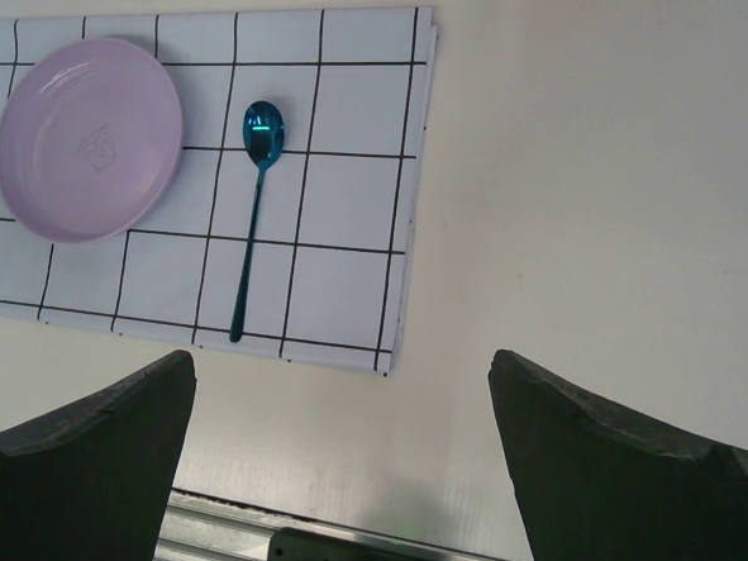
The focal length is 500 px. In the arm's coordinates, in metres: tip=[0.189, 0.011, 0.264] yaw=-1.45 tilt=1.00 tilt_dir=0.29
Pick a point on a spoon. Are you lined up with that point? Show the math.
Spoon: pixel (262, 129)
Spot straight below the gripper: (418, 350)
Offset right in the image: about -0.127 m
Offset up in the image: about 0.184 m
Image right, in the arm's axes = (cos(yaw), sin(yaw)) = (cos(-1.45), sin(-1.45)) = (0.121, -0.993)
Image up, in the arm's axes = (-sin(yaw), cos(yaw)) = (0.993, 0.121)
Move = offset right * image right + offset up * image up = -0.127 * (0.121, -0.993) + 0.184 * (0.993, 0.121) = (0.167, 0.148) m
New position = tip + move = (0.189, 0.011) + (0.167, 0.148) = (0.356, 0.159) m
Length of the move = sqrt(0.167^2 + 0.148^2) = 0.223 m
Lined up (within 0.02 m)? 0.223 >= 0.02, so no
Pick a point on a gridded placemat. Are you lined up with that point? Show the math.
Gridded placemat: pixel (344, 72)
Spot straight below the gripper: (418, 350)
Offset right in the image: about -0.062 m
Offset up in the image: about 0.242 m
Image right, in the arm's axes = (cos(yaw), sin(yaw)) = (cos(-1.45), sin(-1.45)) = (0.121, -0.993)
Image up, in the arm's axes = (-sin(yaw), cos(yaw)) = (0.993, 0.121)
Move = offset right * image right + offset up * image up = -0.062 * (0.121, -0.993) + 0.242 * (0.993, 0.121) = (0.233, 0.091) m
New position = tip + move = (0.189, 0.011) + (0.233, 0.091) = (0.422, 0.102) m
Length of the move = sqrt(0.233^2 + 0.091^2) = 0.250 m
Lined up (within 0.02 m)? 0.250 >= 0.02, so no
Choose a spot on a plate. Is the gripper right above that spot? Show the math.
Plate: pixel (87, 144)
Spot straight below the gripper: (418, 350)
Offset right in the image: about -0.317 m
Offset up in the image: about 0.197 m
Image right, in the arm's axes = (cos(yaw), sin(yaw)) = (cos(-1.45), sin(-1.45)) = (0.121, -0.993)
Image up, in the arm's axes = (-sin(yaw), cos(yaw)) = (0.993, 0.121)
Move = offset right * image right + offset up * image up = -0.317 * (0.121, -0.993) + 0.197 * (0.993, 0.121) = (0.157, 0.339) m
New position = tip + move = (0.189, 0.011) + (0.157, 0.339) = (0.346, 0.350) m
Length of the move = sqrt(0.157^2 + 0.339^2) = 0.374 m
Lined up (within 0.02 m)? 0.374 >= 0.02, so no
